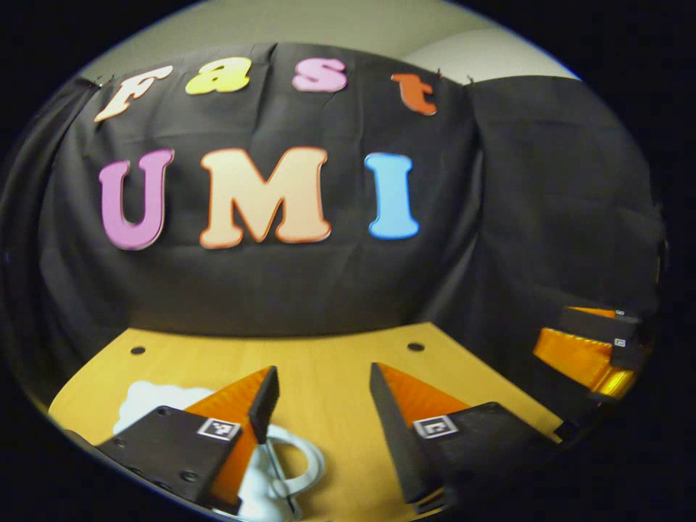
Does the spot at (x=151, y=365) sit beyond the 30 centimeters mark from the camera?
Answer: Yes
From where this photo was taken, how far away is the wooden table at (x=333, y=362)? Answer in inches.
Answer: I'd estimate 21.2 inches.
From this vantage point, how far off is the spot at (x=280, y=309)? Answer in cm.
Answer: I'd estimate 61.7 centimeters.
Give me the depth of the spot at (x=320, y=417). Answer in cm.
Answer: I'd say 34.4 centimeters.
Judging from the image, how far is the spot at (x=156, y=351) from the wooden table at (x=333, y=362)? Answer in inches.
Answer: Best guess: 19.9 inches.
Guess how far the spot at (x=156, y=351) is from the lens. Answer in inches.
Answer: It's 17.3 inches away.
